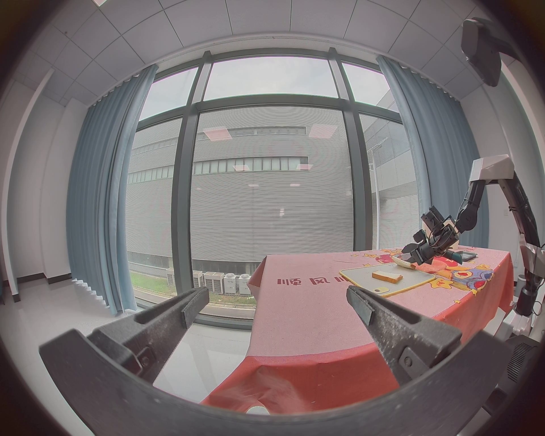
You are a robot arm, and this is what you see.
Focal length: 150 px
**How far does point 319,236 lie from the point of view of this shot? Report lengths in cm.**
About 114.9 cm

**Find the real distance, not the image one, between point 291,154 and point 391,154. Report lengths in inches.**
About 39.4 in

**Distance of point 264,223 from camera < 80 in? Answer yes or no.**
Yes

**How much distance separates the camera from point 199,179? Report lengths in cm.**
About 116.6 cm

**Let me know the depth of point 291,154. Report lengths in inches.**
About 45.3 in

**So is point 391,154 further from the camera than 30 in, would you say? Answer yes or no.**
Yes

